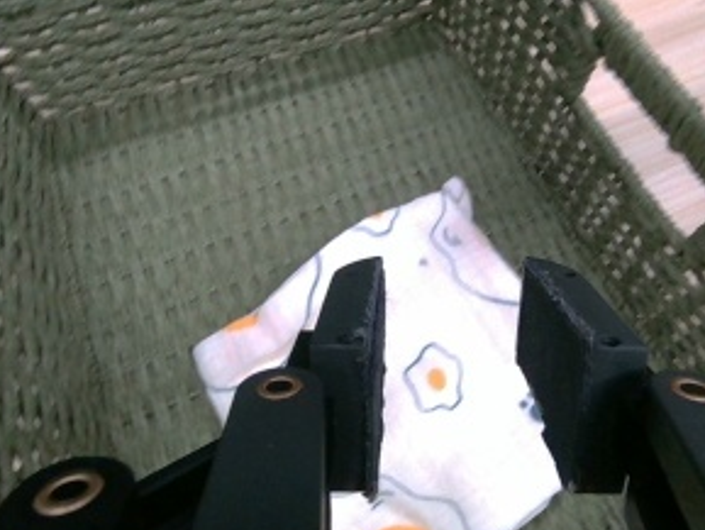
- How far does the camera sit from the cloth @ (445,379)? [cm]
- 23.3 cm
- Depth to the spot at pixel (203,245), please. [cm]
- 29.3 cm
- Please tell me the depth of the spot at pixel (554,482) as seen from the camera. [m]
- 0.218 m
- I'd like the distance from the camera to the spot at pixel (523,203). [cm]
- 29.0 cm
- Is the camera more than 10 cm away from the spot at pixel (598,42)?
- yes
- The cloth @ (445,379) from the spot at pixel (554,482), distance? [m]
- 0.064 m
